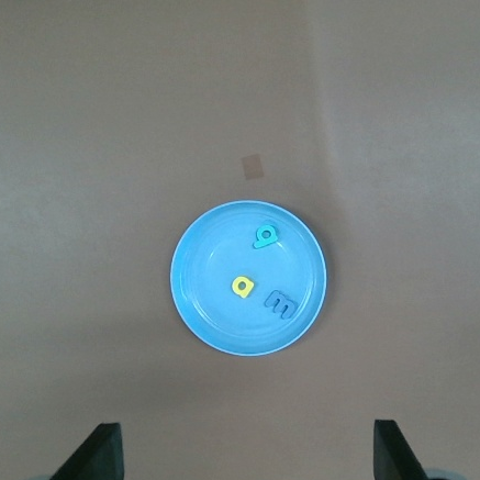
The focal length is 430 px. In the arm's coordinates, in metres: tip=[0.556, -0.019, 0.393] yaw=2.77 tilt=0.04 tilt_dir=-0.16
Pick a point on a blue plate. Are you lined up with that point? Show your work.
Blue plate: pixel (247, 266)
Going straight down, the gripper lands at: (279, 287)
Gap right in the image ~ -0.041 m
Gap up in the image ~ 0.029 m
Image right, in the arm's axes = (cos(yaw), sin(yaw)) = (cos(2.77), sin(2.77)) = (-0.932, 0.363)
Image up, in the arm's axes = (-sin(yaw), cos(yaw)) = (-0.363, -0.932)
Move = gap right * image right + gap up * image up = -0.041 * (-0.932, 0.363) + 0.029 * (-0.363, -0.932) = (0.028, -0.042) m
Target = tip + move = (0.556, -0.019) + (0.028, -0.042) = (0.584, -0.061) m
Length of the move = sqrt(0.028**2 + (-0.042)**2) = 0.050 m
Lined up (within 0.02 m)? 0.050 >= 0.02, so no
